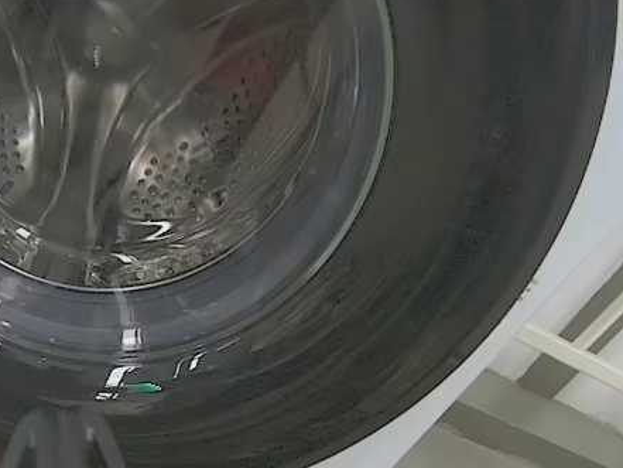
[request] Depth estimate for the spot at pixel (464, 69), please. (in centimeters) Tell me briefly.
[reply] Measured from the camera, the spot at pixel (464, 69) is 36 centimeters away.
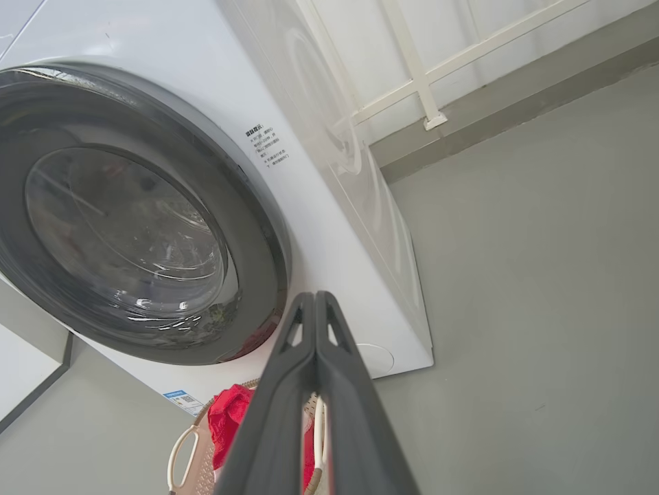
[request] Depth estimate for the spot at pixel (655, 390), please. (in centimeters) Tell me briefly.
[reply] Measured from the camera, the spot at pixel (655, 390) is 41 centimeters away.
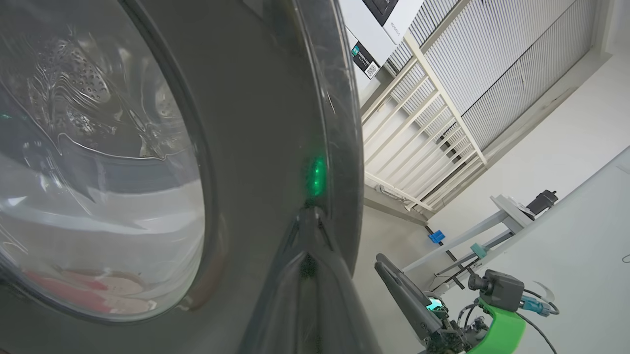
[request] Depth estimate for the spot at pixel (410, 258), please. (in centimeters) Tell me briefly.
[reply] Measured from the camera, the spot at pixel (410, 258) is 180 centimeters away.
